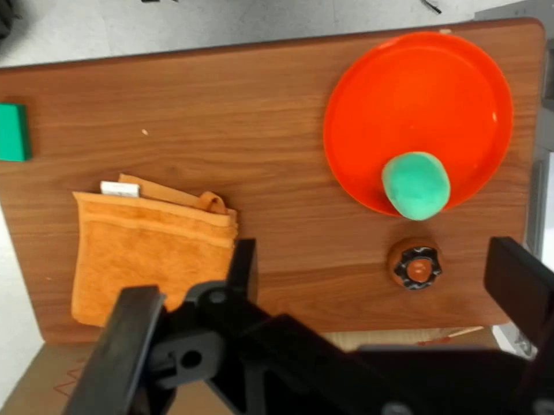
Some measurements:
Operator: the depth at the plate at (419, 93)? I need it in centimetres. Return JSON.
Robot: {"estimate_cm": 42.3}
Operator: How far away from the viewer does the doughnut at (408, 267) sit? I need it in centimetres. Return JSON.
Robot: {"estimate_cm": 46.9}
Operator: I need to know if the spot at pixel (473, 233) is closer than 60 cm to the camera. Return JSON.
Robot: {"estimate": true}
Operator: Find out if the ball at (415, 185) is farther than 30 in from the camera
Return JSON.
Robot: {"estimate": false}
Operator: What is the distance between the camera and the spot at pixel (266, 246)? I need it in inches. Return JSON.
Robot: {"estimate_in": 19.8}
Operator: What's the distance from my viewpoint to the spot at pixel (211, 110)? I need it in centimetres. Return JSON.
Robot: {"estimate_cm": 45.3}
